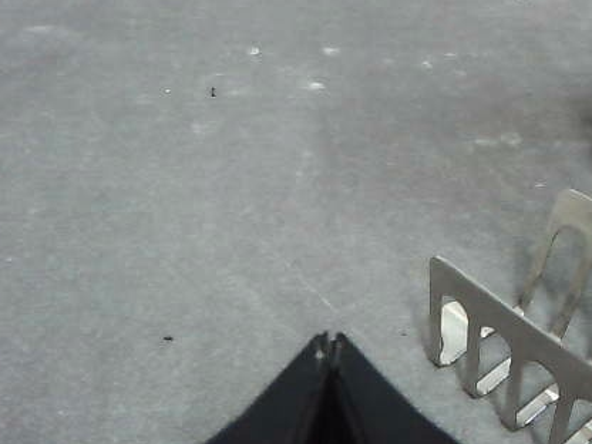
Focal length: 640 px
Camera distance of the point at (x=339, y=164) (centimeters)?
Its depth is about 38.4 centimeters.
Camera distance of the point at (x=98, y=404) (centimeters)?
Its depth is about 24.3 centimeters.
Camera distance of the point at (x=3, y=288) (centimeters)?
Its depth is about 29.6 centimeters.
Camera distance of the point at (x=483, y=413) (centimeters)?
Its depth is about 23.7 centimeters.
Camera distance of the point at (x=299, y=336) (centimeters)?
Its depth is about 26.9 centimeters.
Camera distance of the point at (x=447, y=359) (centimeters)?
Its depth is about 25.7 centimeters.
